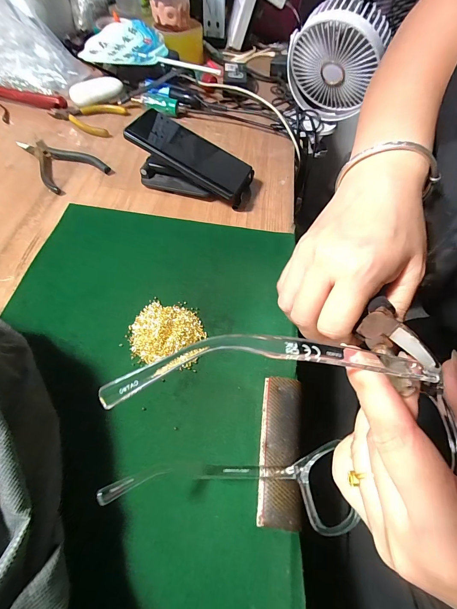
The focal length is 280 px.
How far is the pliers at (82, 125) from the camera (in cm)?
49.1
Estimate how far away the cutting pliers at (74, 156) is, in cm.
42.5
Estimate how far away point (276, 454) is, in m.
0.25
